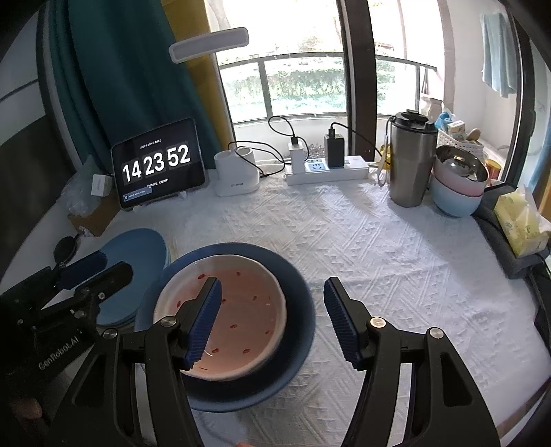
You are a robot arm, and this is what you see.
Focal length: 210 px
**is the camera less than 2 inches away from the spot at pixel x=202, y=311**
No.

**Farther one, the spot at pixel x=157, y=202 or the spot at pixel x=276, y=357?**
the spot at pixel x=157, y=202

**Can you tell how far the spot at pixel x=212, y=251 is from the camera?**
The camera is 8.6 inches from the spot at pixel x=212, y=251.

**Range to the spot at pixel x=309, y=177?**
Maybe 17.2 inches.

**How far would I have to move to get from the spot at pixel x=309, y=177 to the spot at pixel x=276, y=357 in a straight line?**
About 14.5 inches.

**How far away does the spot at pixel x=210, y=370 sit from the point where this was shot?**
The spot at pixel x=210, y=370 sits about 5.4 inches away.

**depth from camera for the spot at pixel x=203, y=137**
Looks like 18.3 inches.

